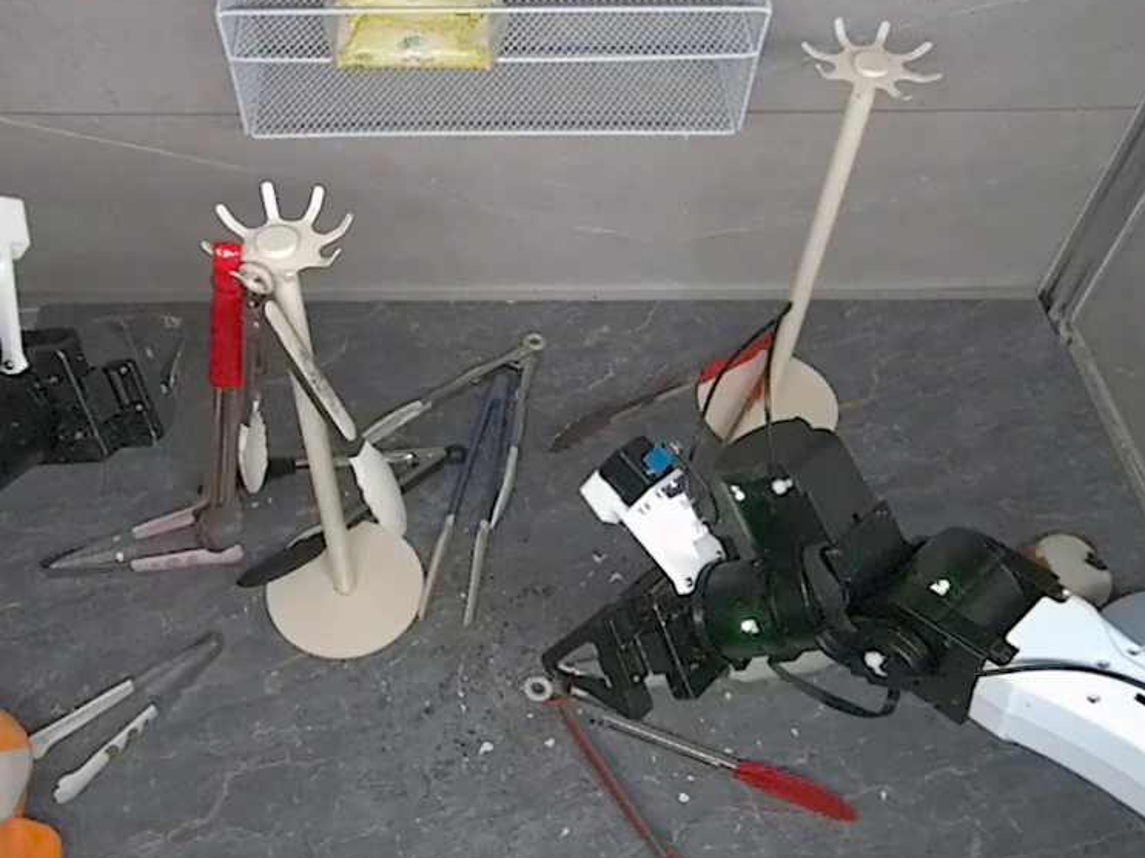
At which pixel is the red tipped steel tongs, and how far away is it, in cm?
(788, 787), 90.9 cm
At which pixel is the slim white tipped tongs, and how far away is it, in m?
(43, 738), 0.906 m
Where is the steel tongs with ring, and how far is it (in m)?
(530, 344), 1.176 m
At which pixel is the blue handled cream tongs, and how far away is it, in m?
(506, 419), 1.119 m
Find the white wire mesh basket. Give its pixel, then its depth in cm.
(661, 40), 90.6 cm
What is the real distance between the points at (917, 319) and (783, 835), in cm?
60.6
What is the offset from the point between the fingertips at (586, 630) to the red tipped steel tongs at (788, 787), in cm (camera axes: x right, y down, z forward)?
18.0, 16.1, 16.3
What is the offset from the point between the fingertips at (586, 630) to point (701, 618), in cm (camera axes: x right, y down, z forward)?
5.8, -2.6, -9.2
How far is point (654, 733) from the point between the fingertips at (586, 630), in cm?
21.3
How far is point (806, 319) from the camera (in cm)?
103.3
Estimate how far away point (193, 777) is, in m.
0.90
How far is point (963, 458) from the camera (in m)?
1.10
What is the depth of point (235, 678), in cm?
95.9
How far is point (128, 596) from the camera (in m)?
1.00
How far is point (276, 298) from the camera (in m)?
0.72
